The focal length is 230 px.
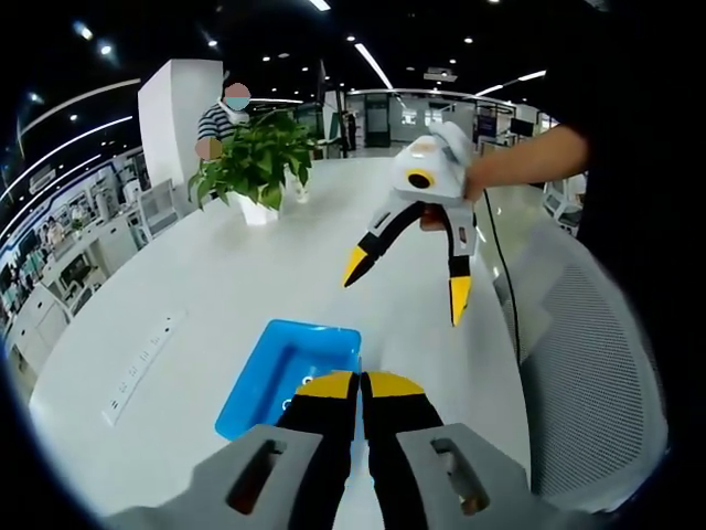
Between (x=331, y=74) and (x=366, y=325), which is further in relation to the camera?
(x=331, y=74)

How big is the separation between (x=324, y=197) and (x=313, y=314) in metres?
0.600

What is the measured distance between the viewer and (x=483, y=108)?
4369 mm

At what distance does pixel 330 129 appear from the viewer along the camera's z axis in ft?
5.573

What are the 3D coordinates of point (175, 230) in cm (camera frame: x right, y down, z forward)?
(-77.0, -15.1, 76.1)

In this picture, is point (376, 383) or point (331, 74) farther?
point (331, 74)

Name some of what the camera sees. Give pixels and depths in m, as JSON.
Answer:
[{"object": "container", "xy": [259, 382], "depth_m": 0.240}]

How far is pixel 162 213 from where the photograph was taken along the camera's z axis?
177.4 cm

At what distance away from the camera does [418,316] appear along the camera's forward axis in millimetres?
346

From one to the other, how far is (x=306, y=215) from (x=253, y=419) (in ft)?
1.973

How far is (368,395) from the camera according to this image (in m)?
0.085

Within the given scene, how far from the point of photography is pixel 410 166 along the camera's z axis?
204 mm

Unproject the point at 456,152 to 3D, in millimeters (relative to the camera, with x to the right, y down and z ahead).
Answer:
(95, -109, 192)

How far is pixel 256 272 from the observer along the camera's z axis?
47.0cm

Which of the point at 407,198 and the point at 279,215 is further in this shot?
the point at 279,215

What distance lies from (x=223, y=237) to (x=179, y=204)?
2249mm

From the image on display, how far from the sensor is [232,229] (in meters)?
0.682

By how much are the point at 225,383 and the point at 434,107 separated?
6.693m
